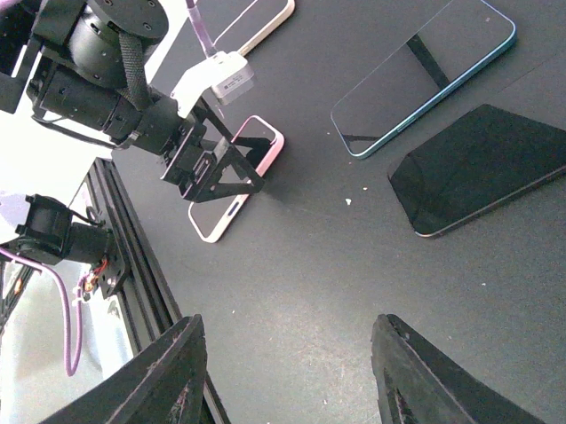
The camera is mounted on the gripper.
point <74, 283> further than 1 m from cam
Write 1 for yes and 0 for no.
0
For this image, determine the depth of point <175, 57>. Give it in meters.
0.676
Which one is deeper in the image, point <40, 290> or point <501, 362>?
point <40, 290>
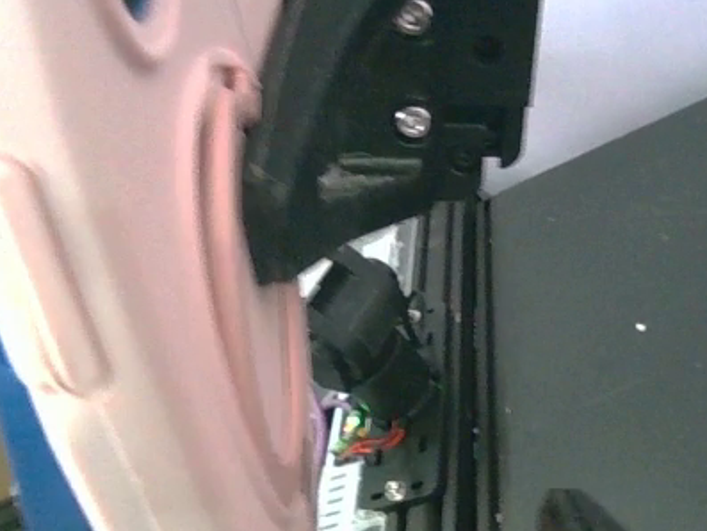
point <273, 391> further than 0.04 m from cam
Write 1 for yes and 0 for no.
1
For this image, determine the depth of point <430, 239>. Give it in meters.
0.740
Which one is deeper in the image, point <410, 414> or point <688, 6>?
point <688, 6>
